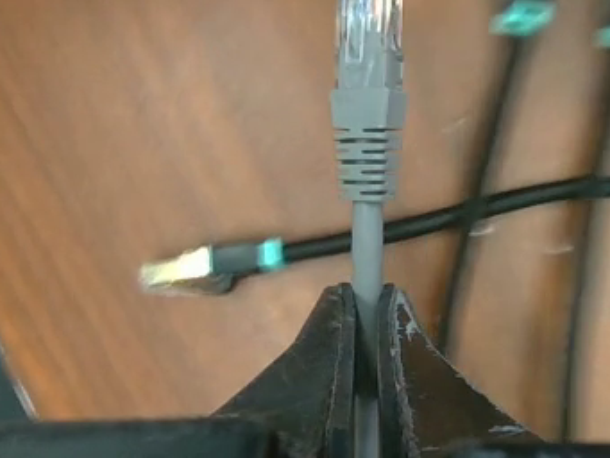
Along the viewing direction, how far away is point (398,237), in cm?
Approx. 20.3 centimeters
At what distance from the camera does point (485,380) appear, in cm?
Approx. 20.7 centimeters
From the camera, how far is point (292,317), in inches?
Approx. 8.5 inches
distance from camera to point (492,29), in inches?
Approx. 7.8 inches
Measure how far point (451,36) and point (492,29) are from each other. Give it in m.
Approx. 0.012 meters
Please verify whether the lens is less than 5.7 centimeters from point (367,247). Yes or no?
No
